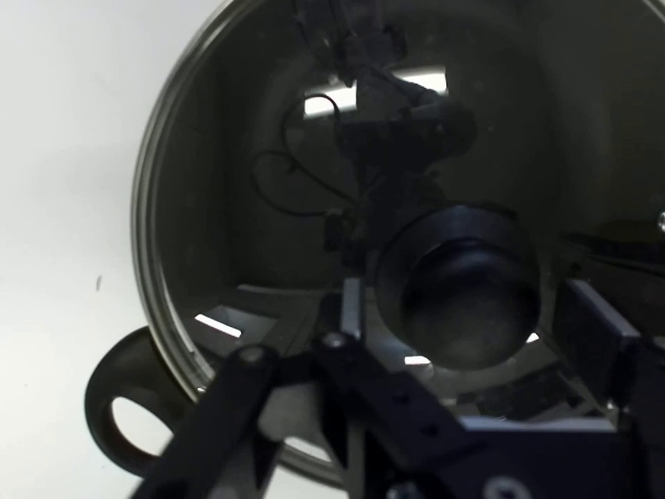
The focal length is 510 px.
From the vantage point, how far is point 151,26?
284mm

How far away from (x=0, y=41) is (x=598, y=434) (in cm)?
34.2

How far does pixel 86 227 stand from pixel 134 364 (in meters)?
0.13

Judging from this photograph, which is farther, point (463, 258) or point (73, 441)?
point (73, 441)

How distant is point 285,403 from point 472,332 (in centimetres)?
6.6

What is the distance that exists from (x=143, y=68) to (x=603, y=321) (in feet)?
0.88

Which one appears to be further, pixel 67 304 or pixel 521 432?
pixel 67 304

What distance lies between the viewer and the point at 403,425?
0.09 m

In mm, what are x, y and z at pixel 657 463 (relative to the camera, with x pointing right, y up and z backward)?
(50, -33, -75)

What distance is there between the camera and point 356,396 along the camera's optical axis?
0.334 feet

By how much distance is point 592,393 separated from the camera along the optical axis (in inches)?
5.29

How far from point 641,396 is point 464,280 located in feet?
0.20

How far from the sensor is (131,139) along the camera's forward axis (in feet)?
1.02

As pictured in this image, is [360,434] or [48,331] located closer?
[360,434]

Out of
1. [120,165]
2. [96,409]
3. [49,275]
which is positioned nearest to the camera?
[96,409]

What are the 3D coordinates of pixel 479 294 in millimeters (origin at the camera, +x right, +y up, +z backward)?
(43, -13, -147)

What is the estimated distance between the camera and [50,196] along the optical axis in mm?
329

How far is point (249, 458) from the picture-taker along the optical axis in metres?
0.09

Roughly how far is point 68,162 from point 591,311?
0.30m

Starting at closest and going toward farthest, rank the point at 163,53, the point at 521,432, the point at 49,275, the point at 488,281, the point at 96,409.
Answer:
the point at 521,432, the point at 488,281, the point at 96,409, the point at 163,53, the point at 49,275

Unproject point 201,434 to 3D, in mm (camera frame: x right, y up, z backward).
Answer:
(-23, -33, -93)

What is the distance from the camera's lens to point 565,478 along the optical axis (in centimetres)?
8.3

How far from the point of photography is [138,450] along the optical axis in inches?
10.15
